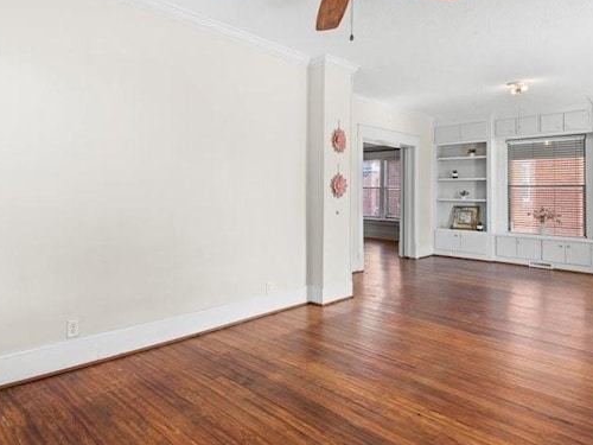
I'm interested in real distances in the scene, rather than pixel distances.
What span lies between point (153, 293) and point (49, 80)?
1797 mm

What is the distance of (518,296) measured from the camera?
5114 mm

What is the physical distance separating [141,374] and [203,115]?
2189 mm

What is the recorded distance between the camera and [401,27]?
140 inches

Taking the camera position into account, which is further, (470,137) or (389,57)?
(470,137)

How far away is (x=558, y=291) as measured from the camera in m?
5.40

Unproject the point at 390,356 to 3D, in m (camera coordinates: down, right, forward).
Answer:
(1.05, 0.74, 3.18)

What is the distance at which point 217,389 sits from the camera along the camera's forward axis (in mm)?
2619

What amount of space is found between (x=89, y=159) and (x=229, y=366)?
186 cm

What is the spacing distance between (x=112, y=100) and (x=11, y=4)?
2.73 feet

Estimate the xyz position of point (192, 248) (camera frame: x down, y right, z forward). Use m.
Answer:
(0.23, -0.94, 3.53)

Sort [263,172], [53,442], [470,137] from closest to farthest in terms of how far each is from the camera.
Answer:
[53,442], [263,172], [470,137]

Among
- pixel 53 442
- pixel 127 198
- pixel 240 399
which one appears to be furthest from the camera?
pixel 127 198

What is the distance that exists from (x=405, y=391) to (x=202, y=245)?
2.05 metres

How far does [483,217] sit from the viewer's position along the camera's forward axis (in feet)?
26.0

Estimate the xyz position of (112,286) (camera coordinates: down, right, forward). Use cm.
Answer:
(49, -143, 304)

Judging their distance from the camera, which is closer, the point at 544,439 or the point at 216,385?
the point at 544,439

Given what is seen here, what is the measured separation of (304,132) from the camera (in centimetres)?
449

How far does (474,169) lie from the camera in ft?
26.5

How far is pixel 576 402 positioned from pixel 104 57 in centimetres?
400

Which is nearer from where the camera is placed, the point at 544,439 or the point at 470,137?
the point at 544,439

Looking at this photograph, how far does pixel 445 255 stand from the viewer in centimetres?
817

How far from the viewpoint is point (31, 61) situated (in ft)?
8.37
